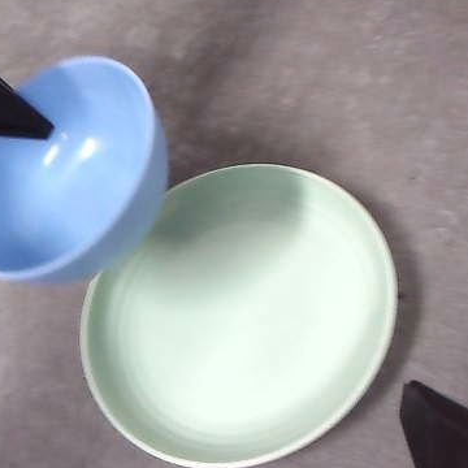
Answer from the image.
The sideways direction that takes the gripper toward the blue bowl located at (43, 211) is left.
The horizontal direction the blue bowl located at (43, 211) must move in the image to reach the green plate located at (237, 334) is right.
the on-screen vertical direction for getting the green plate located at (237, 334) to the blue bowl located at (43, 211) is up
